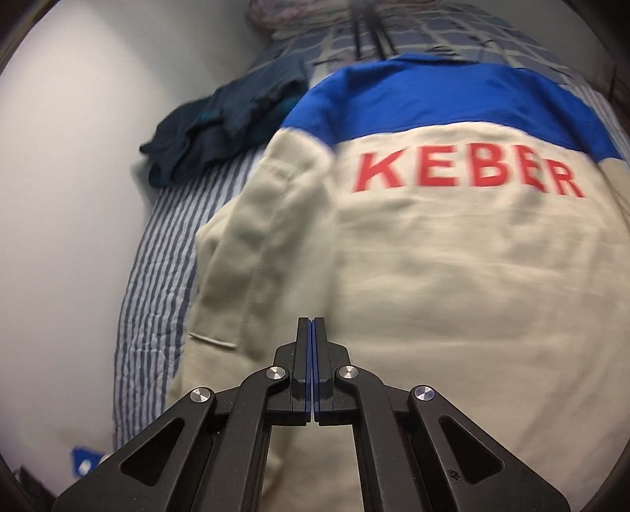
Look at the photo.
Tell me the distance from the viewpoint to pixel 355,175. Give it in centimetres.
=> 22.3 centimetres
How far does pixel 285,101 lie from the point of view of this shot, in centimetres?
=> 28.6 centimetres
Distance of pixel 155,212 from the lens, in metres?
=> 0.388 metres
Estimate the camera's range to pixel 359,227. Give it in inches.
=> 7.9 inches
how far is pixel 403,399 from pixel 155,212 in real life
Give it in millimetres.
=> 468 millimetres
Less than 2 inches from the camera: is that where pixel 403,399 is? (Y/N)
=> N
